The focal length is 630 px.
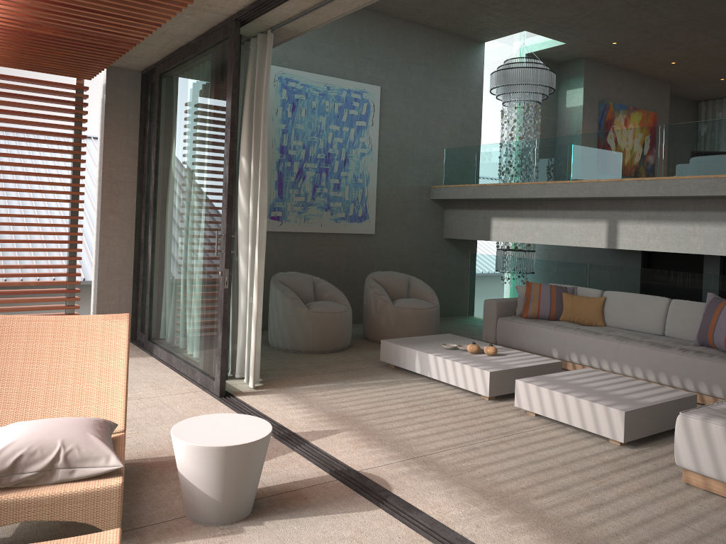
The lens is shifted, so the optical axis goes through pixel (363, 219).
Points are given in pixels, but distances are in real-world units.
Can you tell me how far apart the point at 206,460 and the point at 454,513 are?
3.98ft

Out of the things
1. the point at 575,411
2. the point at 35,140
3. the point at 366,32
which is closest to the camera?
the point at 575,411

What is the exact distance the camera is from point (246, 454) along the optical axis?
2826 millimetres

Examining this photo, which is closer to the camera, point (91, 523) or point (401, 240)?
point (91, 523)

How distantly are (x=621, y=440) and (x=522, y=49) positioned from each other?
7824 millimetres

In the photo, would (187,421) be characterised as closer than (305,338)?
Yes

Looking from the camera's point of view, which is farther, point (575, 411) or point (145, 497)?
point (575, 411)

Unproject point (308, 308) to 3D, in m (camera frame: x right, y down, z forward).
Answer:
(-0.57, 0.94, 6.64)

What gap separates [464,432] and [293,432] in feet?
3.75

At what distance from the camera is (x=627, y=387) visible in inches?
182

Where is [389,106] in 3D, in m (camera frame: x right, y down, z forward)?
(0.37, -1.59, 8.82)

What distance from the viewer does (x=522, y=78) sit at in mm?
9555

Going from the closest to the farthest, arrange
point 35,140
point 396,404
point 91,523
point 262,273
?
point 91,523 → point 396,404 → point 262,273 → point 35,140

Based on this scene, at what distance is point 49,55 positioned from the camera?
558cm

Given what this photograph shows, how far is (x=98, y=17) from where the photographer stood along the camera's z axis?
4451 mm

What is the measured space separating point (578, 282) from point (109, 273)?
5660 mm

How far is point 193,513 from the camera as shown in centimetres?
286

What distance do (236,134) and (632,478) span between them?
3.85 meters

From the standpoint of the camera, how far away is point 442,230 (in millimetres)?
9432

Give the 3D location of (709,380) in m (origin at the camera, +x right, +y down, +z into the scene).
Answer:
(2.78, 1.30, 5.03)

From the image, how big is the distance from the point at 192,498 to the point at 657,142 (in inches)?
229

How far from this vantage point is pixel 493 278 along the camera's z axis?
9269 mm

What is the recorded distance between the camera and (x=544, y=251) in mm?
9952
